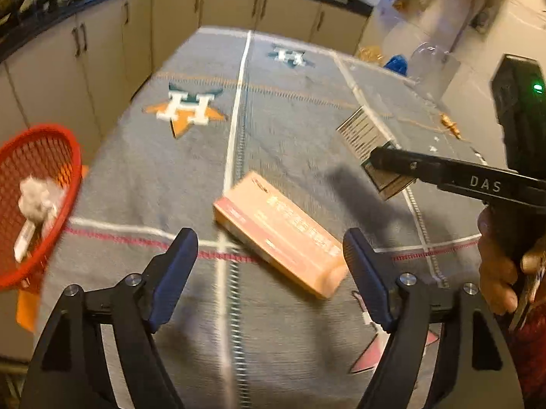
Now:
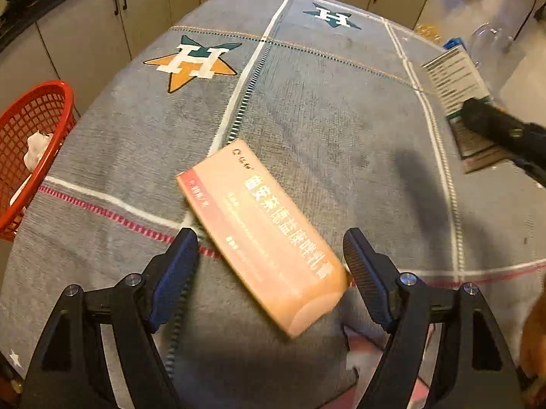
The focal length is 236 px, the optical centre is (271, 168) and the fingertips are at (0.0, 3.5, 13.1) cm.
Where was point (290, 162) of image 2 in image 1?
[287, 184]
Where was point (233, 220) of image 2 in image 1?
[267, 228]
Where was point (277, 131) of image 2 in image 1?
[272, 163]
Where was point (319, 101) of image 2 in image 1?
[296, 135]
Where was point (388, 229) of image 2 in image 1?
[367, 223]
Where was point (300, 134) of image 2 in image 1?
[289, 163]
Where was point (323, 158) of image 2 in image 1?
[309, 178]
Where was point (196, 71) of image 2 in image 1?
[192, 117]
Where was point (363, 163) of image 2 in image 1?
[339, 178]
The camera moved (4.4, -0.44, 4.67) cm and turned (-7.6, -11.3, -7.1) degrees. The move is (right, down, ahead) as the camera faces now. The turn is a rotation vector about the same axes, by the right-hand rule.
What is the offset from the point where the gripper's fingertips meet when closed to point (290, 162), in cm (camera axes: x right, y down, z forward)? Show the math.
In image 1: (287, 184)
Lens distortion: small
Without the rotation = (287, 184) rotated by (7.6, 11.3, 7.1) degrees = (335, 158)
Disparity in x = 335 − 290 = 45 px
Pixels from centre = 335 − 271 = 64 px
Depth = (focal length × move right − pixels from centre × move ahead) ÷ disparity = (236 × 4.4 − 64 × 4.67) ÷ 45 = (1038.4 − 298.88) ÷ 45 = 739.52 ÷ 45 = 16.4 cm
Right of the camera = (x − centre x) × depth ÷ focal length = (290 − 271) × 16.4 ÷ 236 = 1.3 cm
Down from the camera = (y − centre y) × depth ÷ focal length = (162 − 168) × 16.4 ÷ 236 = -0.4 cm
From the fingertips = (right, down, depth) − fingertips = (1.3, -0.4, 16.4) − (0.0, 3.5, 13.1) = (1.3, -3.9, 3.3) cm
Would closing now pinch that exact spot? no
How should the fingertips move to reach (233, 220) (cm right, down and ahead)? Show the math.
In image 1: (267, 228)
Lens distortion: small
Without the rotation = (267, 228) rotated by (7.6, 11.3, 7.1) degrees = (308, 198)
Disparity in x = 308 − 233 = 75 px
Pixels from centre = 308 − 271 = 37 px
Depth = (focal length × move right − pixels from centre × move ahead) ÷ disparity = (236 × 4.4 − 37 × 4.67) ÷ 75 = (1038.4 − 172.79) ÷ 75 = 865.61 ÷ 75 = 11.5 cm
Right of the camera = (x − centre x) × depth ÷ focal length = (233 − 271) × 11.5 ÷ 236 = -1.9 cm
Down from the camera = (y − centre y) × depth ÷ focal length = (220 − 168) × 11.5 ÷ 236 = 2.5 cm
From the fingertips = (right, down, depth) − fingertips = (-1.9, 2.5, 11.5) − (0.0, 3.5, 13.1) = (-1.9, -1.0, -1.6) cm
Would closing now pinch that exact spot? maybe
